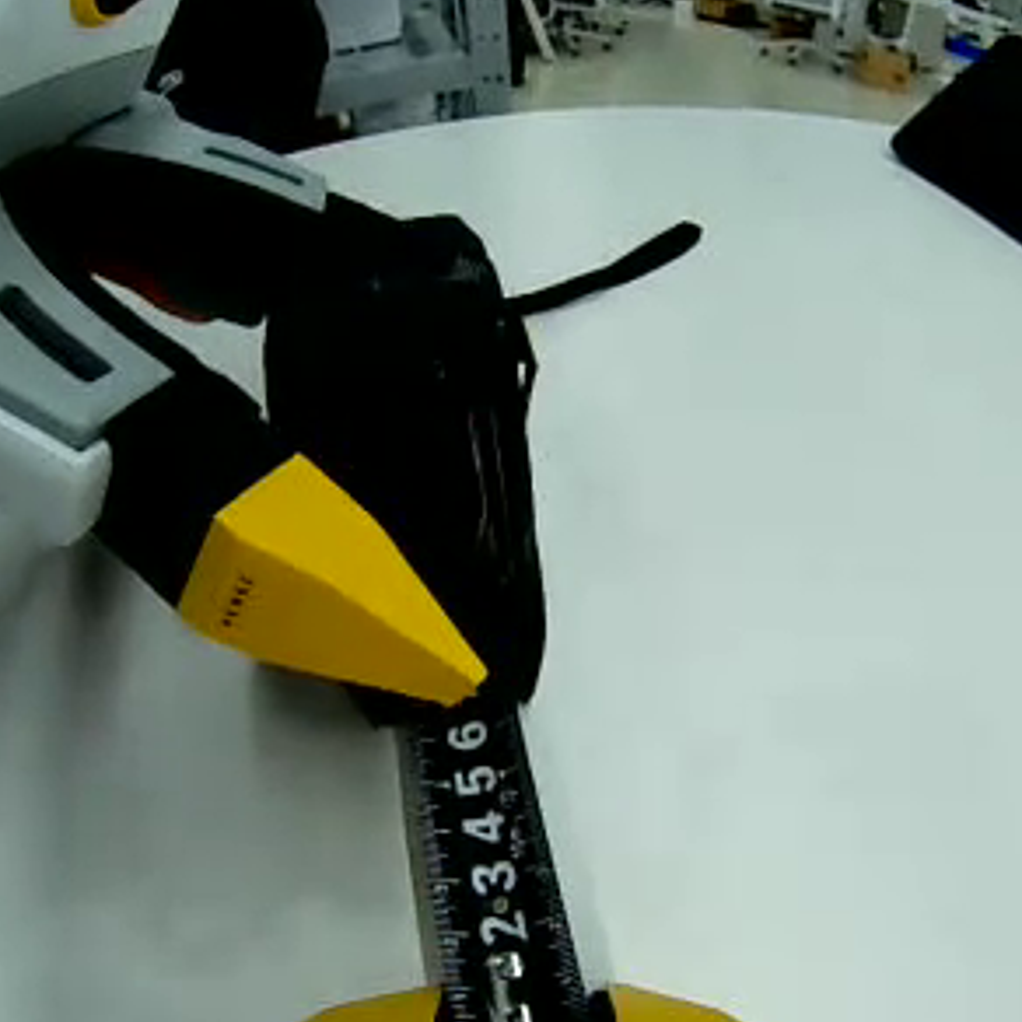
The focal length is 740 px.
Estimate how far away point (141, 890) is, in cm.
13.9
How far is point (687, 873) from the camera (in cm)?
13.6
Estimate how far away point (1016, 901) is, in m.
0.12
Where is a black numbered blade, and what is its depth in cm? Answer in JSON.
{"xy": [512, 985], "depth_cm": 10.6}
